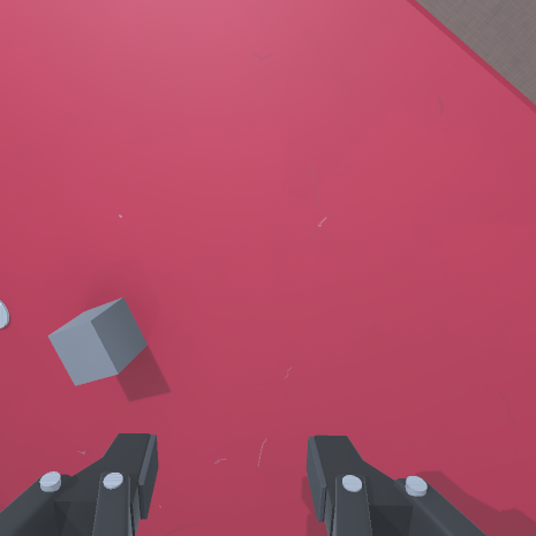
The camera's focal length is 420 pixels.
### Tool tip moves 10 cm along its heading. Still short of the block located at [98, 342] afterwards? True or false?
false

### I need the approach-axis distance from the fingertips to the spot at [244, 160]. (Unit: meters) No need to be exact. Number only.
0.07

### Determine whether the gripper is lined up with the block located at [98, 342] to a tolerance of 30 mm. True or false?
false

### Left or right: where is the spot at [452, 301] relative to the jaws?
right

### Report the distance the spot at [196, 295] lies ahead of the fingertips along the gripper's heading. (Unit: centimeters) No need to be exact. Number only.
8

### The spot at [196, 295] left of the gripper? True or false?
true

